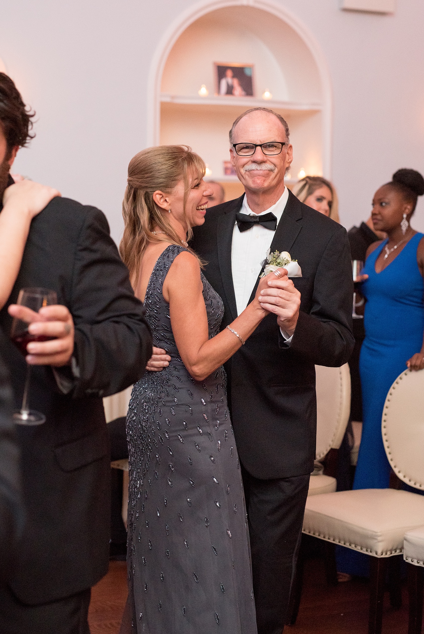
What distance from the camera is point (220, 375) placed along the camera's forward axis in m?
2.04

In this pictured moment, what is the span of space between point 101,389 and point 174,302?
0.75 metres

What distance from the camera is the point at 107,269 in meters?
1.24

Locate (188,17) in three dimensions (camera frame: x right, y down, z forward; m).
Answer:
(-0.16, -1.96, 4.38)

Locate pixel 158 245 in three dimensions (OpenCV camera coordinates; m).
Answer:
(-0.16, -0.21, 1.98)

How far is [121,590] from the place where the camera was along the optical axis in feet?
10.2

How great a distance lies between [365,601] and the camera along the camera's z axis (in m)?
2.99

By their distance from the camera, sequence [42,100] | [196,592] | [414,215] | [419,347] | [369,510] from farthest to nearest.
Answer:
1. [414,215]
2. [42,100]
3. [419,347]
4. [369,510]
5. [196,592]

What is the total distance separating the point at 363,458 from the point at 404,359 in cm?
55

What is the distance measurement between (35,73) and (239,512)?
3266 mm

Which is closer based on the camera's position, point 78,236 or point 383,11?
point 78,236

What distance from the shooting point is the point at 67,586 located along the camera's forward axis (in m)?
1.18

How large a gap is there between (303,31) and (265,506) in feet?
12.0

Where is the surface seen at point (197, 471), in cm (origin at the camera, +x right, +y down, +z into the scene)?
(-4, 43, 185)

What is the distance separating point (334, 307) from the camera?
2066 millimetres

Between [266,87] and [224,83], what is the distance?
0.39 meters

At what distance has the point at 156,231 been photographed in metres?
2.04

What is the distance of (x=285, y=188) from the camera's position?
2.27 metres

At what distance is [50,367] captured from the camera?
109 centimetres

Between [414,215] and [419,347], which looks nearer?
[419,347]

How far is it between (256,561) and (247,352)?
65 centimetres

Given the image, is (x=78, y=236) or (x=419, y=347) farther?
(x=419, y=347)

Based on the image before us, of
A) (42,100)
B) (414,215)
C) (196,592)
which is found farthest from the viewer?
(414,215)
